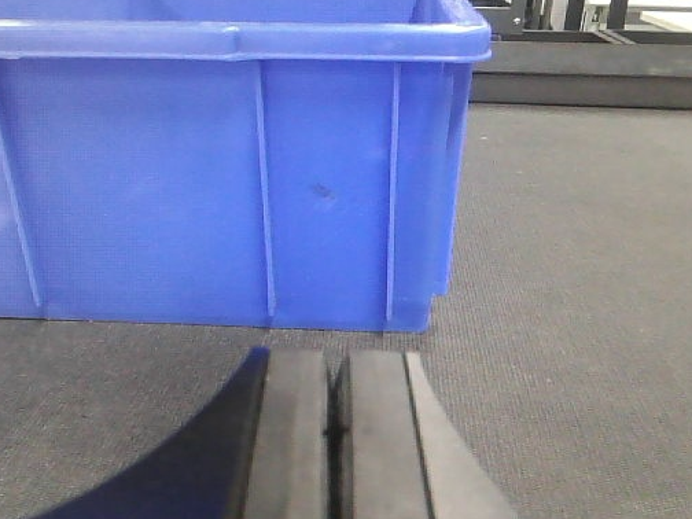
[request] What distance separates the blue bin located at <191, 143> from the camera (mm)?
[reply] 342
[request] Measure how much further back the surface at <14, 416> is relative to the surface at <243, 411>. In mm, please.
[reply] 222
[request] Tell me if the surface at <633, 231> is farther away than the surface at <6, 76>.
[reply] yes
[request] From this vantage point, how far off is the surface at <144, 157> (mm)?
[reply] 347
